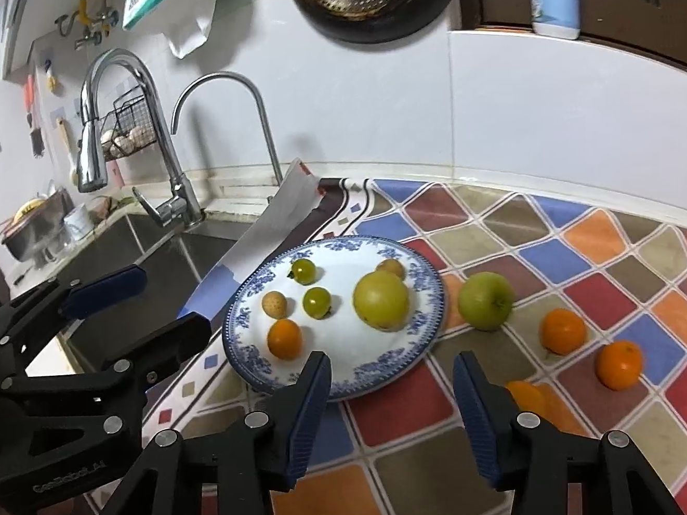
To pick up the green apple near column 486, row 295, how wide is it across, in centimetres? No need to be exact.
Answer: roughly 5 centimetres
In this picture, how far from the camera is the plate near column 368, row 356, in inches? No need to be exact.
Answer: roughly 10 inches
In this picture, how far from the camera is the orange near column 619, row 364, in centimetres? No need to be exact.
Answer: roughly 19 centimetres
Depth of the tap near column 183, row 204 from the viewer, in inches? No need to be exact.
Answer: roughly 20 inches
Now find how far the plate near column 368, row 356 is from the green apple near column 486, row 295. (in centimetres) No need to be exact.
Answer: roughly 11 centimetres
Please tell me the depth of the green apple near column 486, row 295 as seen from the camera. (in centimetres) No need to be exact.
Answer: roughly 25 centimetres
